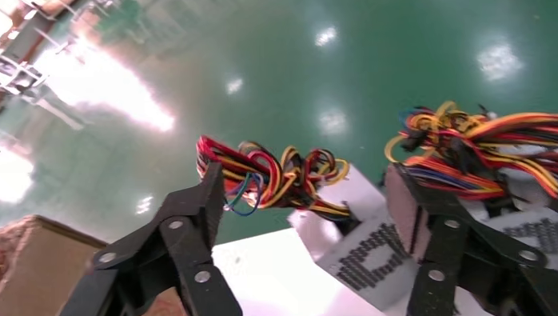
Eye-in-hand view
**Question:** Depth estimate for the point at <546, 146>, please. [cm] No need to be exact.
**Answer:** 23

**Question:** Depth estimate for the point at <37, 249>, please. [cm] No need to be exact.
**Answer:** 35

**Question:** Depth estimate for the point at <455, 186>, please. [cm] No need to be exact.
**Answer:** 26

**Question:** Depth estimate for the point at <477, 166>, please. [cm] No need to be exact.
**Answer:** 25

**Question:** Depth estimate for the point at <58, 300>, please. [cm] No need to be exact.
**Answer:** 35

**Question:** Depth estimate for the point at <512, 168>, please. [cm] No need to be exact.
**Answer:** 24

